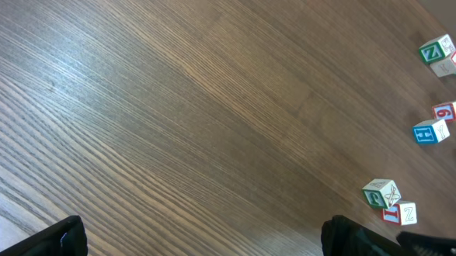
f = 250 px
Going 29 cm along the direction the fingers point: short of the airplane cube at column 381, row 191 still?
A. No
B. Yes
A
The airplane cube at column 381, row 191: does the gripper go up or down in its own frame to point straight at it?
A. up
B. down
B
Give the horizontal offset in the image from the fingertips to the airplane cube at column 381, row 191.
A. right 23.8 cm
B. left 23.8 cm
A
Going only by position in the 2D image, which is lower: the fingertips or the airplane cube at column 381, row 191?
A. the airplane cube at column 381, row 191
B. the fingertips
B
